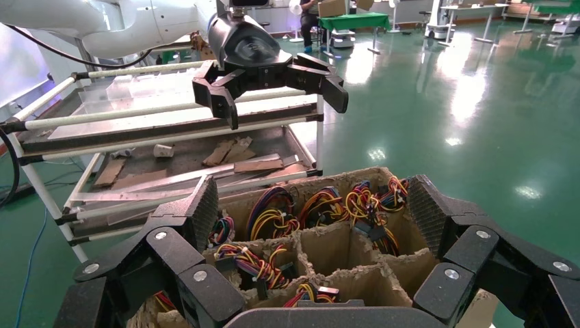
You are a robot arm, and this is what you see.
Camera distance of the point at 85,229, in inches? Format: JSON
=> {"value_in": 45.9}
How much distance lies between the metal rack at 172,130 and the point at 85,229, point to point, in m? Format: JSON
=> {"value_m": 0.552}
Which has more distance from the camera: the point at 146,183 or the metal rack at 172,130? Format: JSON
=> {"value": "point at 146,183"}
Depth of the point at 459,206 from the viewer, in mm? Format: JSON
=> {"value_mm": 117}
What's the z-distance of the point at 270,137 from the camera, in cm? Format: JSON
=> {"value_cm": 176.6}
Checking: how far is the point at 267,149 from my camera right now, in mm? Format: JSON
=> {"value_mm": 1636}
